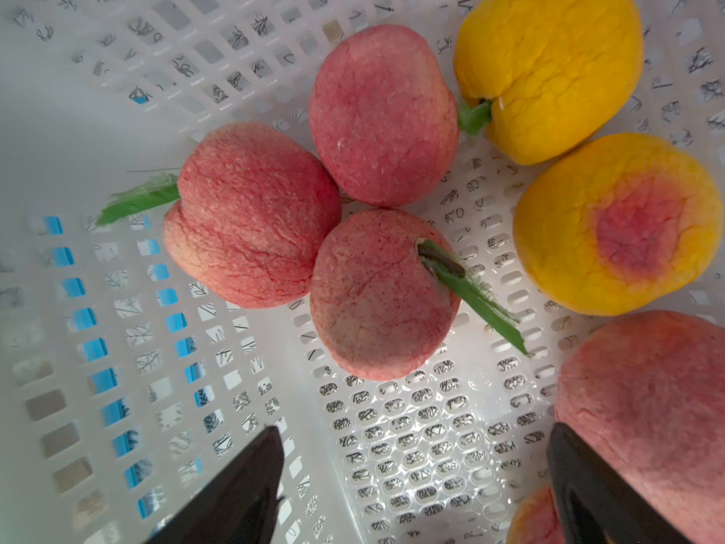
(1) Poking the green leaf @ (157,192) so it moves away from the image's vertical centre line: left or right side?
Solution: Right
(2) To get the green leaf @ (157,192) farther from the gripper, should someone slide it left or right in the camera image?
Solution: Left
